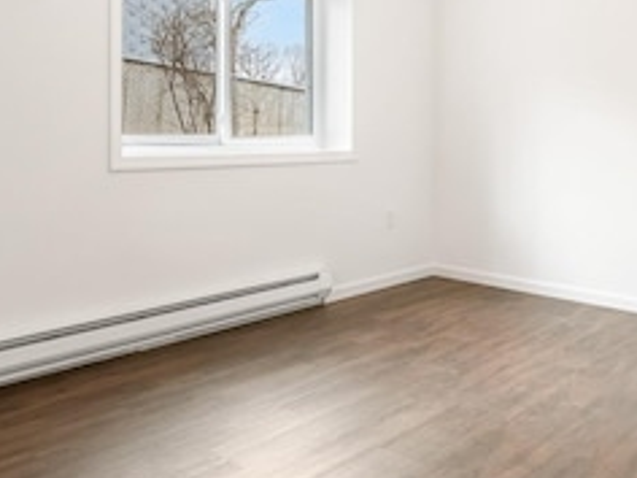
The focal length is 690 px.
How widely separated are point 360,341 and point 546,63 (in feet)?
7.23

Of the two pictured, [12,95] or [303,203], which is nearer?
[12,95]

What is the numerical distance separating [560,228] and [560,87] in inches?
35.1

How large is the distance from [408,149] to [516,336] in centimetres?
165

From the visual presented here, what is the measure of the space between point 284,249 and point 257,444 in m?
1.72

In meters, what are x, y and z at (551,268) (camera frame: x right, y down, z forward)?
(1.50, 0.15, 4.52)

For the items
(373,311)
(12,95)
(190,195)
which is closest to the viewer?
(12,95)

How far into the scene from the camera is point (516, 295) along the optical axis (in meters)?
4.54

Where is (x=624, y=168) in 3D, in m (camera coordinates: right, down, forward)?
(1.82, -0.45, 4.11)

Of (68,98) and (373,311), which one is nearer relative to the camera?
(68,98)

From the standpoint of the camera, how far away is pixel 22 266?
9.60 feet

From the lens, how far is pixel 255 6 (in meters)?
4.07

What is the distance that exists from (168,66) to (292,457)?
2234 millimetres

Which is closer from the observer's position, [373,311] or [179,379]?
[179,379]

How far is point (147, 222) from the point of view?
11.0 ft

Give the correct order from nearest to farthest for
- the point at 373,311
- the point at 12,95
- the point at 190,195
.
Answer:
the point at 12,95, the point at 190,195, the point at 373,311

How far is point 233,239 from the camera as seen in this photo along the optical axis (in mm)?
3769

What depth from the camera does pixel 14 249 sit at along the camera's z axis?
2.89 meters

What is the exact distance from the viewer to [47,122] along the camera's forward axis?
9.53 feet

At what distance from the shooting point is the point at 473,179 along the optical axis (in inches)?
190

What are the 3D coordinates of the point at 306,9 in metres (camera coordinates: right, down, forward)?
(-0.08, -1.53, 4.39)

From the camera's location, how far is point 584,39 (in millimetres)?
4154

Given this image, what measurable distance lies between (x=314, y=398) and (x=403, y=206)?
224 centimetres
